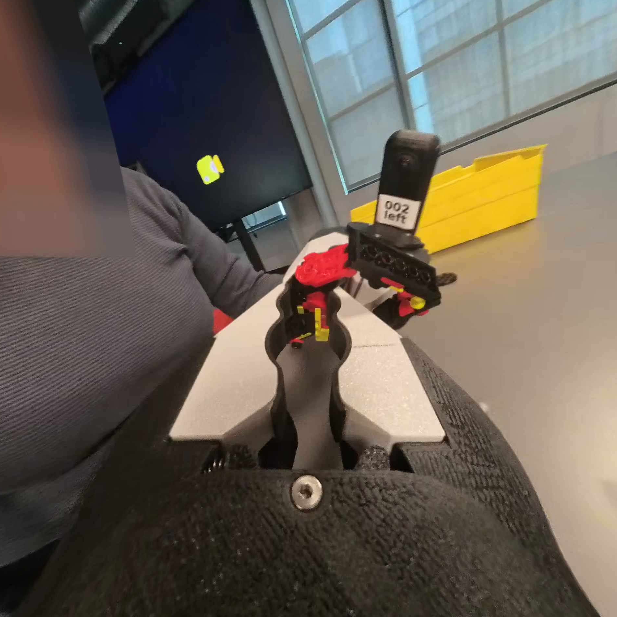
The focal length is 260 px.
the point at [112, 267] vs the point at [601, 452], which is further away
point at [112, 267]

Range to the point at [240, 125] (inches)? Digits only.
57.3

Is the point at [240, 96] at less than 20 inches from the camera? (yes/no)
no

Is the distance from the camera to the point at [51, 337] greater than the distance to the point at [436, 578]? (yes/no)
yes

